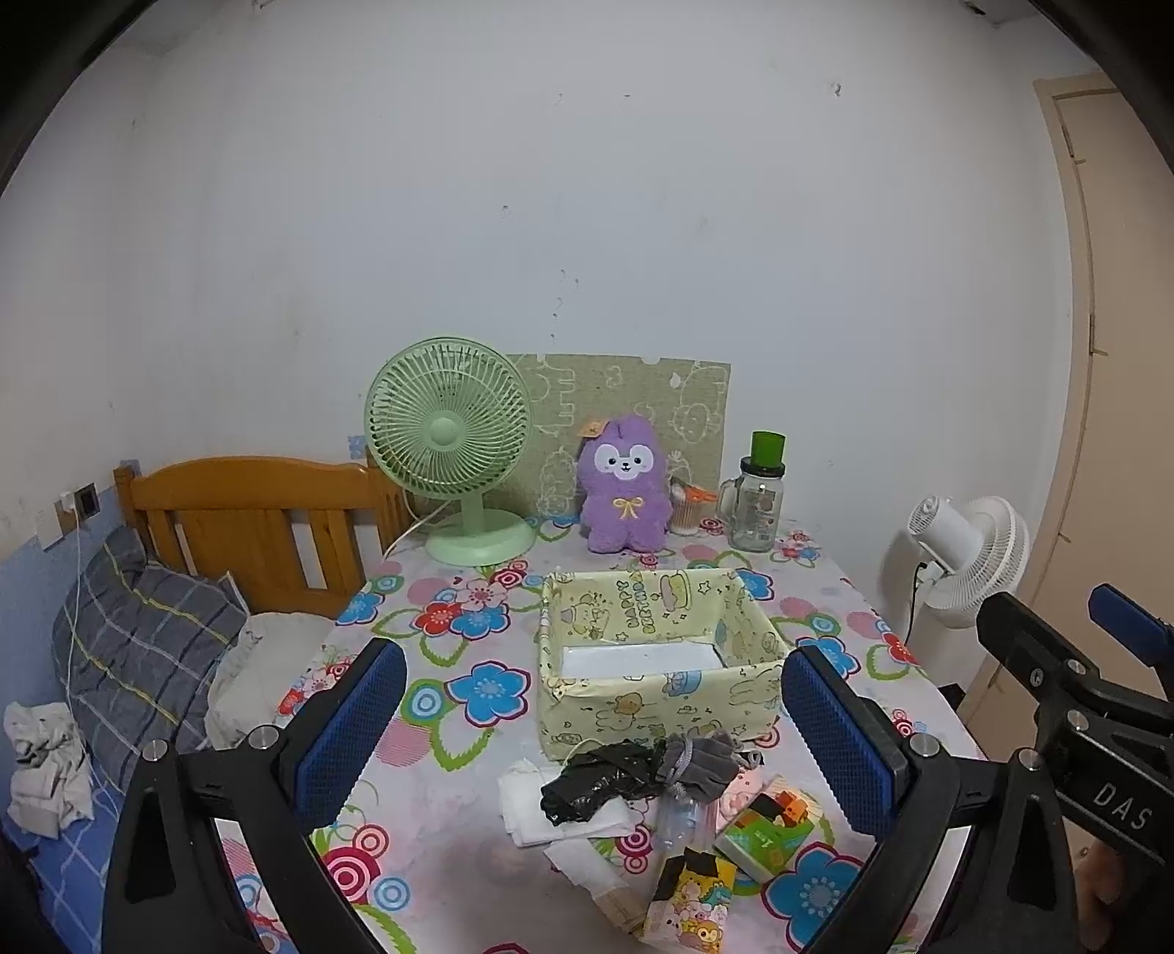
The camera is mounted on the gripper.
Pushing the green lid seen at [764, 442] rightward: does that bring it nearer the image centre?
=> no
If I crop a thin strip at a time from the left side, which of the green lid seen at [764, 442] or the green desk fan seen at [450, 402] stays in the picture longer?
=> the green lid
